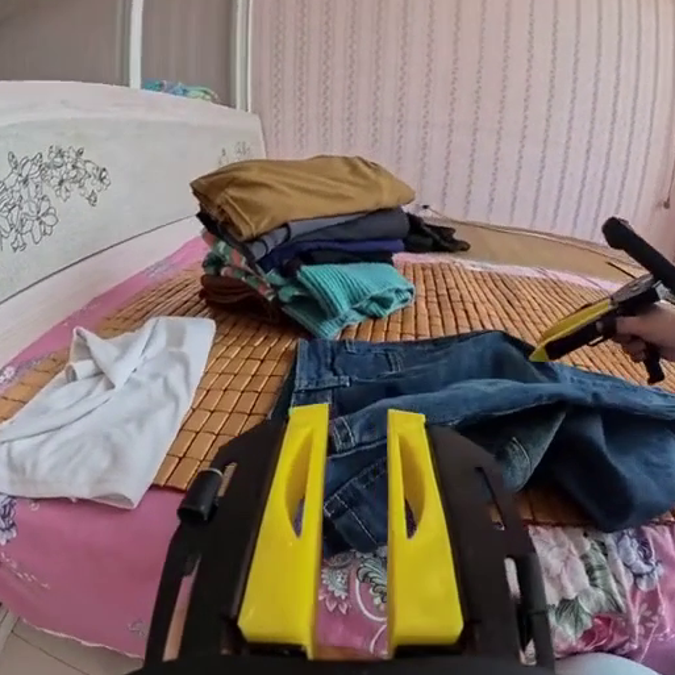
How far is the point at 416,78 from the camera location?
1630 mm

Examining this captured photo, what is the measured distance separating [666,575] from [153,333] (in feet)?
2.20

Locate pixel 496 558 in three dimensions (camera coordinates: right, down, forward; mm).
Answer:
(34, 45, 63)

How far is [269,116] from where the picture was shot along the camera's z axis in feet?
5.97

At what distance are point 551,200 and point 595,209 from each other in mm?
277

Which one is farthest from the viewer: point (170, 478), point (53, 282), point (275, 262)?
point (53, 282)

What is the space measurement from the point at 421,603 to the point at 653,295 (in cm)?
43.6

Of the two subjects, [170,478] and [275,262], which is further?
[275,262]

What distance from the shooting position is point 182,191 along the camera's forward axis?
1.10 meters

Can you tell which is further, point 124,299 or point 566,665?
point 124,299

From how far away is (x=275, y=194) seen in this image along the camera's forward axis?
0.51m

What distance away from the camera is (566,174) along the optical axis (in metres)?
1.70

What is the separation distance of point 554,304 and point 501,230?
1.03m

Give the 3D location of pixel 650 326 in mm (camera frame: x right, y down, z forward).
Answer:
(345, -28, 324)

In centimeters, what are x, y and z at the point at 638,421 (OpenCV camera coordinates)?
(30.1, 7.1, 28.8)

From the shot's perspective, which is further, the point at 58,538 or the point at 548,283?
the point at 548,283

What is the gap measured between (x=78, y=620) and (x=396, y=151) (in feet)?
6.85

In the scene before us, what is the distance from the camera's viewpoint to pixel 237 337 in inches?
22.93

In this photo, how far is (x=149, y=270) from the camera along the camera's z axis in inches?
36.59

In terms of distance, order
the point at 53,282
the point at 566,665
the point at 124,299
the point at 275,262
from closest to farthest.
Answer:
the point at 566,665 → the point at 275,262 → the point at 53,282 → the point at 124,299

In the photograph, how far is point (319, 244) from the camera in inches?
21.15

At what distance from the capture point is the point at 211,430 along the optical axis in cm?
37.6

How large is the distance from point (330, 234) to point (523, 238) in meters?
1.34
